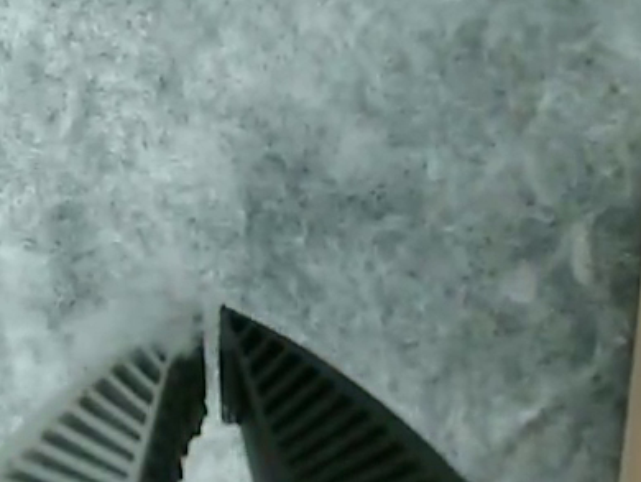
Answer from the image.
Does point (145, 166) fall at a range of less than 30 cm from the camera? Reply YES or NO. YES
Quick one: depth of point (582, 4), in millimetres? 131
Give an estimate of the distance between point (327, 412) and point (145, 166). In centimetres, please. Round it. 5
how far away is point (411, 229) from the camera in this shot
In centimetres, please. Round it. 14
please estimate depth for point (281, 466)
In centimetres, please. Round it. 9
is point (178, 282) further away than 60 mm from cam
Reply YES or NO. YES
